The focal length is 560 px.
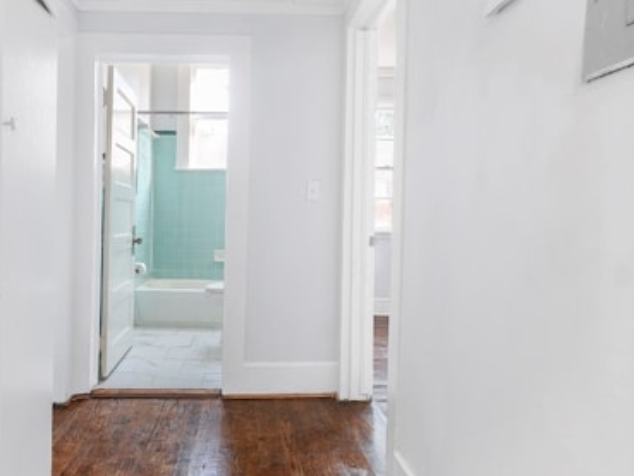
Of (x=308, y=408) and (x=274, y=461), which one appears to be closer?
(x=274, y=461)

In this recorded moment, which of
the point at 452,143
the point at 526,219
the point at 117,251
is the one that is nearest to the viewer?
the point at 526,219

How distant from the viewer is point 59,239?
2.82m

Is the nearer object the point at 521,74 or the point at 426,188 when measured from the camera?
the point at 521,74

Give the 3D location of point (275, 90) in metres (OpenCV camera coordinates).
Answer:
(-0.24, -0.81, 3.06)

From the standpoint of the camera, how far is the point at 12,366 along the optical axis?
135cm

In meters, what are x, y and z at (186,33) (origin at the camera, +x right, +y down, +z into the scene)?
(-0.72, -1.12, 2.99)

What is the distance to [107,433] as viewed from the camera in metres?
2.42

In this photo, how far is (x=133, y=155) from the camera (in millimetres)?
3723

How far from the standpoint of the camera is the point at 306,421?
8.89 ft

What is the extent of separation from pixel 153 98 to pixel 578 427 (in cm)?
530

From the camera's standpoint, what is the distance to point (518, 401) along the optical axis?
117 cm

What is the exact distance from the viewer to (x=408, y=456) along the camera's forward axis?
184cm

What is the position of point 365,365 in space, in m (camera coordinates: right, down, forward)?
(0.25, 0.69, 3.08)

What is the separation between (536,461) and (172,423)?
1919 mm

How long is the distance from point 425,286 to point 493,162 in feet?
1.77

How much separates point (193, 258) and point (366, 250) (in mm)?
3033

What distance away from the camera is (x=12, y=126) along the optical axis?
1.30 metres

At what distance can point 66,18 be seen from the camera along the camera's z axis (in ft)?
9.06

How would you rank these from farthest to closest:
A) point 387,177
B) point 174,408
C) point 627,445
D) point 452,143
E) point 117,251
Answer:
1. point 387,177
2. point 117,251
3. point 174,408
4. point 452,143
5. point 627,445

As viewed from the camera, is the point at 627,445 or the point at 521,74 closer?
the point at 627,445

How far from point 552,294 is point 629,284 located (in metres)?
0.21

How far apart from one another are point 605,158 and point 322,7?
2.49 meters
